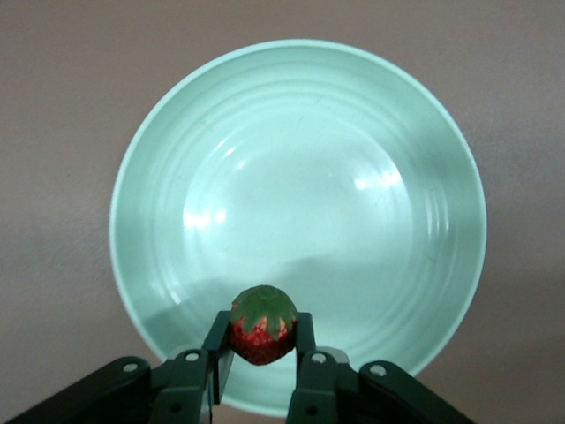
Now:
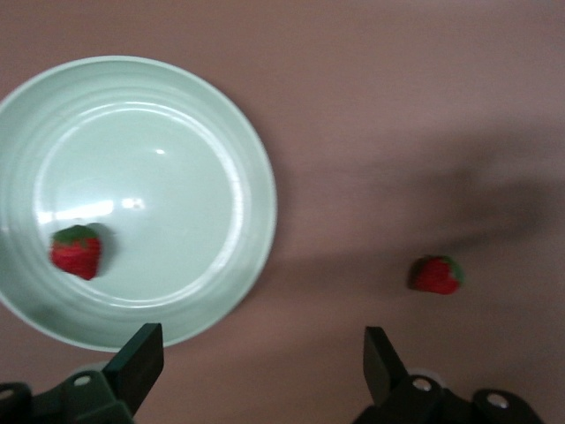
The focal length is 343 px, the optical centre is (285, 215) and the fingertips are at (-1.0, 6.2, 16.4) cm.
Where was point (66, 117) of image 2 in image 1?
[211, 124]
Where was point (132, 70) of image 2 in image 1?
[296, 58]
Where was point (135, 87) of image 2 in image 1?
[294, 81]
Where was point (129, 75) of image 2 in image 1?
[288, 65]
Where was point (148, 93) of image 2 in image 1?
[308, 86]
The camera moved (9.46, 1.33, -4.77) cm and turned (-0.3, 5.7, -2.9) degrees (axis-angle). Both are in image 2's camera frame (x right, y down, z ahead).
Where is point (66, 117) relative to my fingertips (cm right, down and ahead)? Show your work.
Match in image 1: (211, 124)
Lens distortion: small
Corrected for the turn = (211, 124) rotated by (0.3, -5.7, 2.9) degrees = (179, 115)
Parallax in x = 179 - 66 = 113 px
Pixels from centre = 179 - 285 = -106 px
Depth = (focal length * move right - pixels from centre * move ahead) / parallax = (343 * 9.46 - (-106) * (-4.77)) / 113 = (3244.78 - 505.62) / 113 = 2739.16 / 113 = 24.2 cm
Right of the camera: about -15.6 cm
Down from the camera: about -7.0 cm
From the fingertips = (right, down, depth) - fingertips = (-15.6, -7.0, 24.2) - (-1.0, 6.2, 16.4) = (-14.6, -13.2, 7.8) cm
Is that point where the fingertips would close? no
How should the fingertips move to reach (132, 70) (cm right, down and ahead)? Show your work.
Match in image 1: (296, 58)
Lens distortion: small
Corrected for the turn = (296, 58) rotated by (0.3, -5.7, 2.9) degrees = (270, 56)
Parallax in x = 270 - 132 = 138 px
Pixels from centre = 270 - 285 = -15 px
Depth = (focal length * move right - pixels from centre * move ahead) / parallax = (343 * 9.46 - (-15) * (-4.77)) / 138 = (3244.78 - 71.55) / 138 = 3173.23 / 138 = 23.0 cm
Right of the camera: about -10.3 cm
Down from the camera: about -9.9 cm
From the fingertips = (right, down, depth) - fingertips = (-10.3, -9.9, 23.0) - (-1.0, 6.2, 16.4) = (-9.3, -16.1, 6.6) cm
Is that point where the fingertips would close? no
